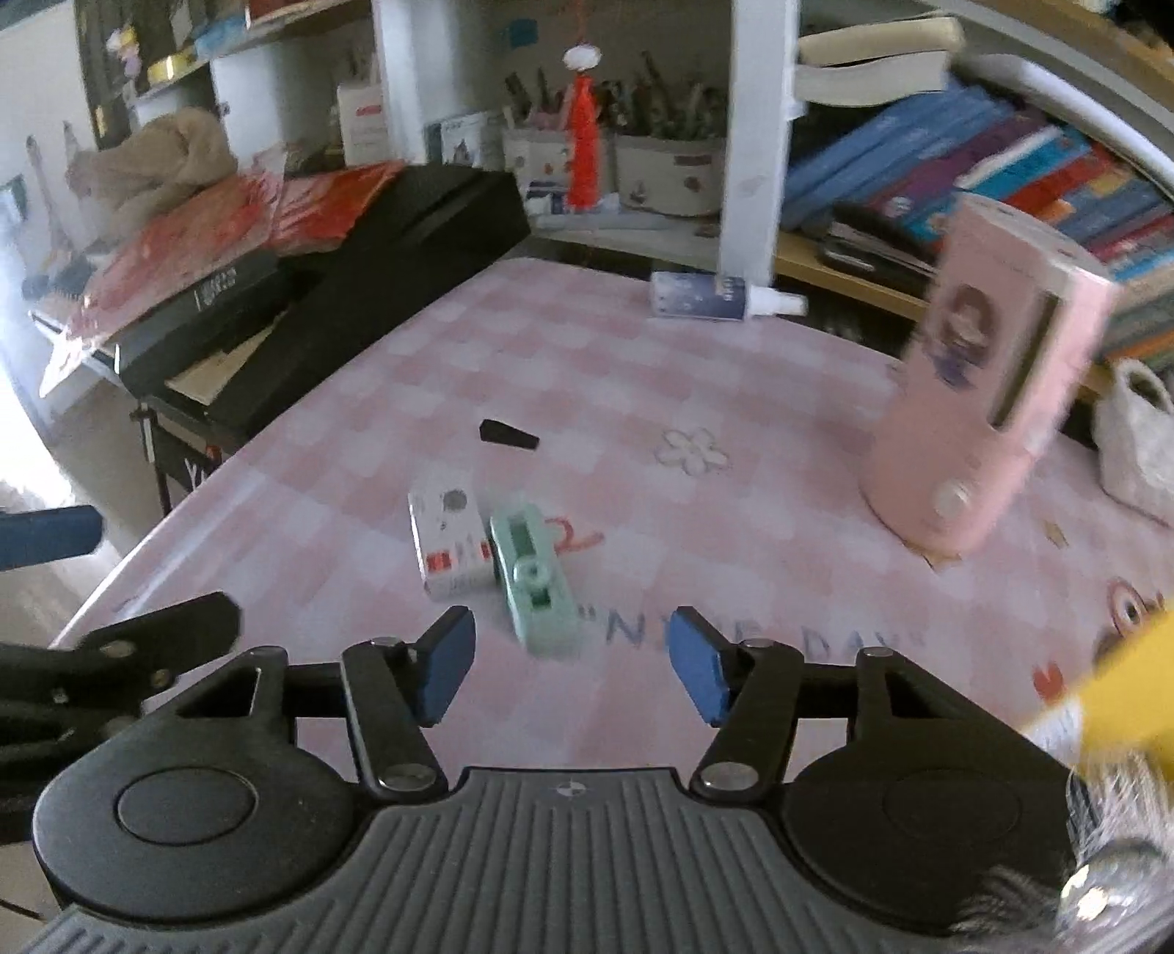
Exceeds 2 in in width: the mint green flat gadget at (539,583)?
No.

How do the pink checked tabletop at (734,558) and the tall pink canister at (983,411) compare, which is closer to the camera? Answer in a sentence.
Looking at the pink checked tabletop at (734,558) and the tall pink canister at (983,411), what sits nearer the lens is the tall pink canister.

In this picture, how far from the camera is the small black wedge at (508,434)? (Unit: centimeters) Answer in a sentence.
The distance between the lens and the small black wedge at (508,434) is 29.6 cm.

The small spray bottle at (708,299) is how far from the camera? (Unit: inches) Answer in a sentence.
The small spray bottle at (708,299) has a depth from the camera of 14.6 in.

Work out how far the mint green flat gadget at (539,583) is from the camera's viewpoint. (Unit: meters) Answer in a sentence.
The distance between the lens and the mint green flat gadget at (539,583) is 0.214 m.

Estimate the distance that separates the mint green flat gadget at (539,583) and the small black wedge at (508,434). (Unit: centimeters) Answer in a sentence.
In the real scene, the mint green flat gadget at (539,583) and the small black wedge at (508,434) are separated by 10.8 cm, point to point.

